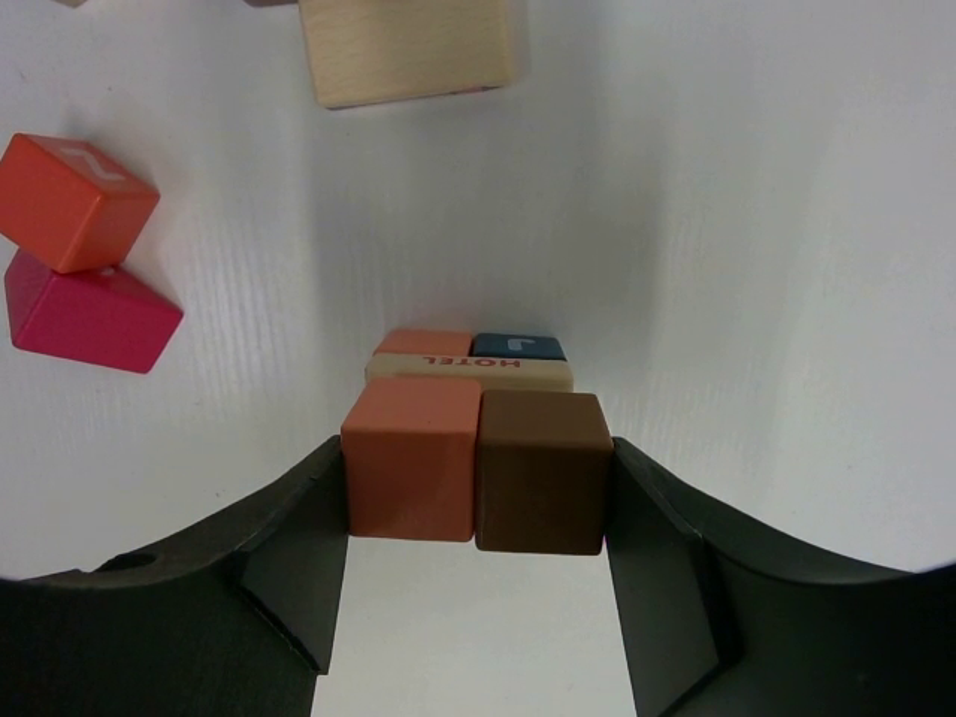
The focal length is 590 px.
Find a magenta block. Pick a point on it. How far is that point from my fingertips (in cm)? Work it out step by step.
Where the fingertips would meet: at (477, 451), depth ≈ 14.9 cm
Magenta block: at (100, 317), depth ≈ 19.0 cm
Ahead = object depth - fingertip depth = 19.0 - 14.9 = 4.1 cm
Right of the fingertips ≈ -12.4 cm
Down from the fingertips ≈ -3.7 cm
Total distance = √(ahead² + right² + down²) = √(4.1² + (-12.4)² + (-3.7)²) = 13.6 cm
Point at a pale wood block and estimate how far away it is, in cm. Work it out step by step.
Location: (377, 51)
Opposite edges: (308, 53), (511, 53)
Apparent span = 511 - 308 = 203 px
True span ≈ 6.0 cm
Distance from the camera = focal length × true span / apparent span = 590 × 6.0 / 203 = 17.4 cm
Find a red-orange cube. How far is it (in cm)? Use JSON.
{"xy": [75, 209], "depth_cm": 17.0}
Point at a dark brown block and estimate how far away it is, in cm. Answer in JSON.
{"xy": [545, 448], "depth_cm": 12.7}
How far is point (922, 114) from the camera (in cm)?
18.5
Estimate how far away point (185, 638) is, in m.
0.062
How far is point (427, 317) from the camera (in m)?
0.206
